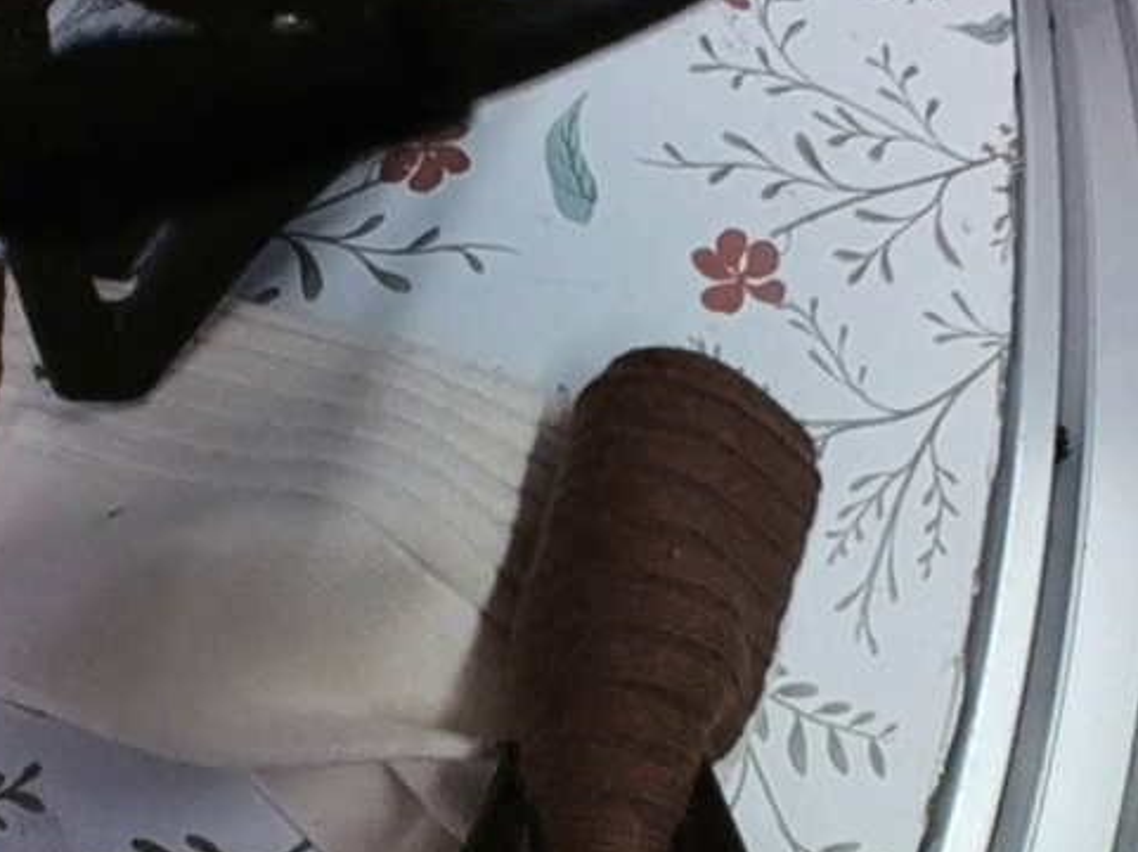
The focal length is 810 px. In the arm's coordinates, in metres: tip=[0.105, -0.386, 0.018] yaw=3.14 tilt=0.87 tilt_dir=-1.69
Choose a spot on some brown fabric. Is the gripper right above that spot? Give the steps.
Brown fabric: at (654, 599)
Where the gripper would land: (591, 776)
Error right in the image ≈ 0.003 m
Error up in the image ≈ 0.022 m
Image right, in the arm's axes = (cos(yaw), sin(yaw)) = (cos(3.14), sin(3.14)) = (-1.000, 0.002)
Image up, in the arm's axes = (-sin(yaw), cos(yaw)) = (-0.002, -1.000)
Move = error right × image right + error up × image up = 0.003 × (-1.000, 0.002) + 0.022 × (-0.002, -1.000) = (-0.003, -0.022) m
New position = tip + move = (0.105, -0.386) + (-0.003, -0.022) = (0.102, -0.408) m
Length of the move = √((-0.003)² + (-0.022)²) = 0.022 m
Lined up (within 0.02 m)? 0.022 ≥ 0.02, so no
